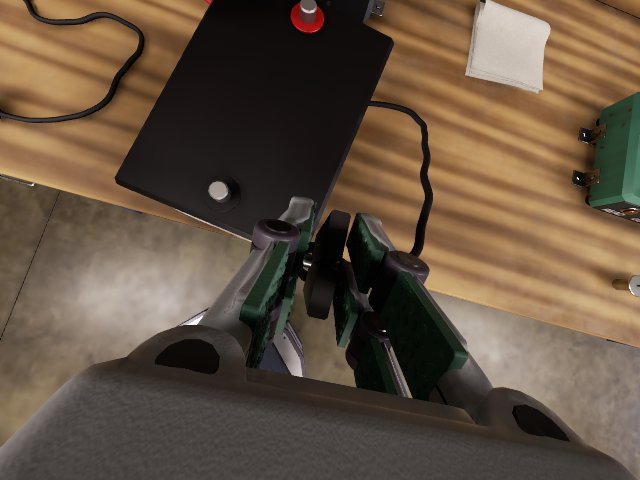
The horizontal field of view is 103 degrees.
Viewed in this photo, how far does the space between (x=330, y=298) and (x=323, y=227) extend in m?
0.04

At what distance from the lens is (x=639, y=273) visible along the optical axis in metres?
0.48

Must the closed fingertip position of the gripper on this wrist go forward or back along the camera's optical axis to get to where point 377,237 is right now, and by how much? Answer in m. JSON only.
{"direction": "back", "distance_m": 0.022}

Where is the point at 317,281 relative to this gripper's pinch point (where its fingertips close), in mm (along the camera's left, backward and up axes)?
(3, 19, -6)

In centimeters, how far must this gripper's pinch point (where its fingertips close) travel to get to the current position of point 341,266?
1.7

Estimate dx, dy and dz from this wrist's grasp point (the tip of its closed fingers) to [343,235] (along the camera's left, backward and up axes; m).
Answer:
(-0.008, 0.015, 0.014)

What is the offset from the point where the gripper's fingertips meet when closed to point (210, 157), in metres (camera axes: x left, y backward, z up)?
(0.098, -0.095, 0.084)

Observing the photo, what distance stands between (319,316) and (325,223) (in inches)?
1.75

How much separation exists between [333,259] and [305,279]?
0.05m

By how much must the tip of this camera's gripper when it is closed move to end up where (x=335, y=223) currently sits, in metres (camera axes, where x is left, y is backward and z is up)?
(-0.005, 0.015, 0.019)

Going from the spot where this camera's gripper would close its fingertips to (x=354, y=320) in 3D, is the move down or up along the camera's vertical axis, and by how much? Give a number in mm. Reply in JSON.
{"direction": "down", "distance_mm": 22}

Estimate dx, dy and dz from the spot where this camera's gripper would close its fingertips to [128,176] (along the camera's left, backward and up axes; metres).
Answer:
(0.162, -0.085, 0.065)

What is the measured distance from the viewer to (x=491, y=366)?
1.35 m

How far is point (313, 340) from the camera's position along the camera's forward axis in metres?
1.25

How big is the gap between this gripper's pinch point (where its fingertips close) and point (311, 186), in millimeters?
121

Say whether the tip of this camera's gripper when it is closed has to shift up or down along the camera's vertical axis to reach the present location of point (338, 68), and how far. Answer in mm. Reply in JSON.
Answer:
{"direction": "up", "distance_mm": 176}

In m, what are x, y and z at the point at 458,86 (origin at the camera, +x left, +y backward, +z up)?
(-0.253, -0.468, 0.281)

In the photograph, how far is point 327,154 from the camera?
0.779 ft

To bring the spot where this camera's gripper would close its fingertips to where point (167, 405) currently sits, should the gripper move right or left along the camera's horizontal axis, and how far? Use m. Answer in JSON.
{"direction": "left", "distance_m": 0.019}

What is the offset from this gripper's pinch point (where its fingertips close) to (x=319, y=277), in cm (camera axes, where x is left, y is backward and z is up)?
(0.2, 1.9, -0.4)
